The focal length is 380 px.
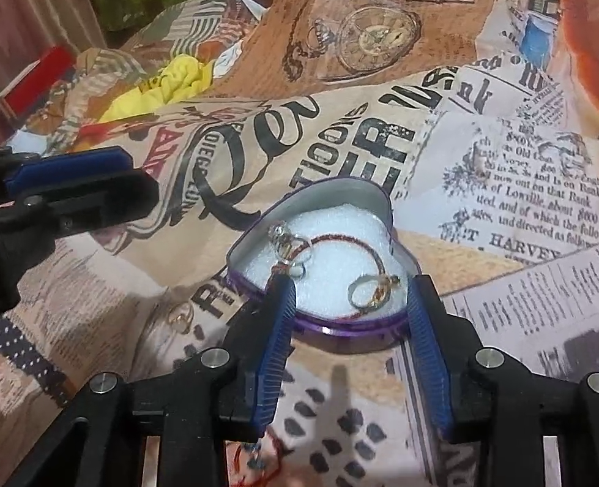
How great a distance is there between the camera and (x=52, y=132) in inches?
28.59

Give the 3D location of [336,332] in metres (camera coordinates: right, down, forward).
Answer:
(0.017, 0.042, 0.176)

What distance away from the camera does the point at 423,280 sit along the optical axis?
0.116 m

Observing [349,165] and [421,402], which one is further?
[349,165]

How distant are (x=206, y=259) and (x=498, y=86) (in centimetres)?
30.9

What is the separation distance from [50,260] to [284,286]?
0.251 m

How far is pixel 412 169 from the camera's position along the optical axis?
0.261 meters

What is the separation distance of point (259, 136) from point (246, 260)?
0.161 m

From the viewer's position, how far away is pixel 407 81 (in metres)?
0.356

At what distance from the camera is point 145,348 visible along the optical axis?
7.98 inches

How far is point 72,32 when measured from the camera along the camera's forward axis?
4.457ft

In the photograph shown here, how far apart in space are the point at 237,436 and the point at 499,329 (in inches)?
6.23

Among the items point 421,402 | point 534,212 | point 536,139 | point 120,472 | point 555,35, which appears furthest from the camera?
point 555,35

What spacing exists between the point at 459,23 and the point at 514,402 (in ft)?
1.627

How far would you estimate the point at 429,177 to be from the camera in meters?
0.253

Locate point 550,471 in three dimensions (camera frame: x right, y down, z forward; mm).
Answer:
(112, 114, 126)

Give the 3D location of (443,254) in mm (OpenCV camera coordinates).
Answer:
(87, 8, 219)

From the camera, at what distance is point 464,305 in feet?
0.644

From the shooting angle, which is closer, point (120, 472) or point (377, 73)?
point (120, 472)

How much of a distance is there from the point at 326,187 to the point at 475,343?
160mm

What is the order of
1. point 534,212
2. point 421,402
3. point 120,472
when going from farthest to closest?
point 534,212, point 421,402, point 120,472

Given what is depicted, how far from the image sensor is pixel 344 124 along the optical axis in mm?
282

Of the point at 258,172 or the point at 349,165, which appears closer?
the point at 349,165
